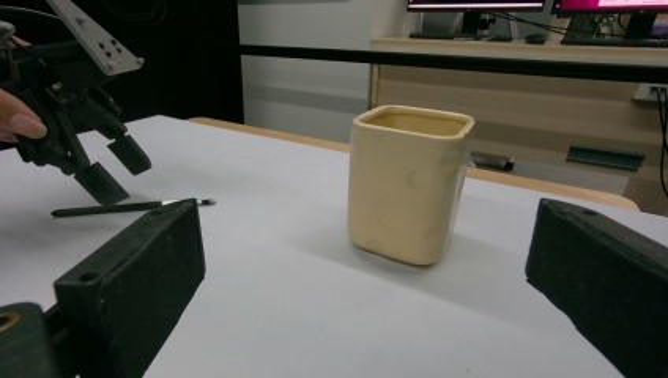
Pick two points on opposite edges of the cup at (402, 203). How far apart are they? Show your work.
Real span ≈ 13.1 cm
Edge pixels: (395, 258), (415, 107)
Apparent span = √((415 − 395)² + (258 − 107)²) = 152 px
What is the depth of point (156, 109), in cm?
153.9
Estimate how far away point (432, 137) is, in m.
0.221
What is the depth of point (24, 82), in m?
0.263
